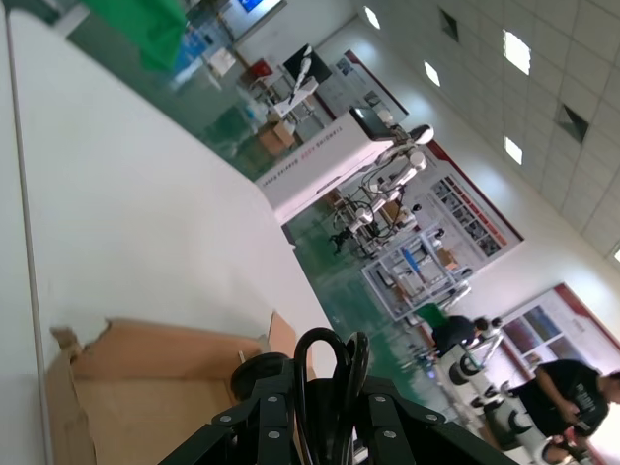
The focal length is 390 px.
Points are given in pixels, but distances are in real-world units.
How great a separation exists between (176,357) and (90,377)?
0.059 m

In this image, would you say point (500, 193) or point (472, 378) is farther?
point (500, 193)

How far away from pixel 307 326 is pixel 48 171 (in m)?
0.440

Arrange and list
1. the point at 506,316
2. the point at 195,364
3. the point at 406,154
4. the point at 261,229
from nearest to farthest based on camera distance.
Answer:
the point at 195,364, the point at 261,229, the point at 406,154, the point at 506,316

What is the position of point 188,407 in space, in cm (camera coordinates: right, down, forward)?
(-9.6, 13.7, 30.2)

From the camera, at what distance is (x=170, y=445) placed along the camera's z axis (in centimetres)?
26.6

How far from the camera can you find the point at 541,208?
6644mm

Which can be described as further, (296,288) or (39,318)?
(296,288)

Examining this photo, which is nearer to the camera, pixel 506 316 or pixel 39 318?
pixel 39 318

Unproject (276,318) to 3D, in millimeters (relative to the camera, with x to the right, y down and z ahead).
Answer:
(-35, 92, 414)

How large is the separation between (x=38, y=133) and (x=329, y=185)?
202.0 centimetres

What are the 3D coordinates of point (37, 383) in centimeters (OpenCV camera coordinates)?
(-15.9, 8.8, 22.4)

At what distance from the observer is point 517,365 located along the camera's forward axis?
19.653ft

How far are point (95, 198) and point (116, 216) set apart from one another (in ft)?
0.084

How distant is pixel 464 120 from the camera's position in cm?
736.1

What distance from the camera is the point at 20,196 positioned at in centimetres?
29.8

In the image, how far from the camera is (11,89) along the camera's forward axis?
14.35 inches

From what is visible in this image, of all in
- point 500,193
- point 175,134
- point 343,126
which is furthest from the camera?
point 500,193

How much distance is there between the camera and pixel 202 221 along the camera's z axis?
55.2 cm

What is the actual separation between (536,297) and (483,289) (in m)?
0.816

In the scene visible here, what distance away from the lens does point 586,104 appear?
4518mm

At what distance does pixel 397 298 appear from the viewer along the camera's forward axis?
6166 mm

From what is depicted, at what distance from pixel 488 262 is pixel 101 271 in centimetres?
706.8
